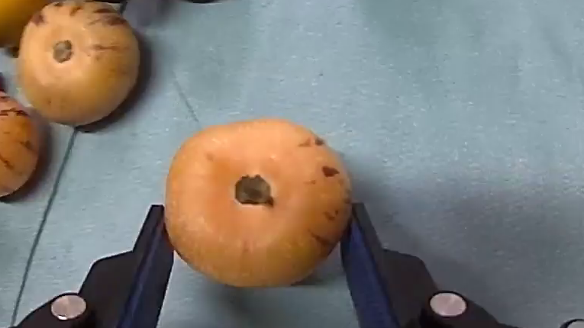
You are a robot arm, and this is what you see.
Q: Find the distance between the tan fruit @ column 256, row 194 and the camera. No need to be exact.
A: roughly 11 cm
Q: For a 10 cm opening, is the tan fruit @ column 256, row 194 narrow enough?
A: yes
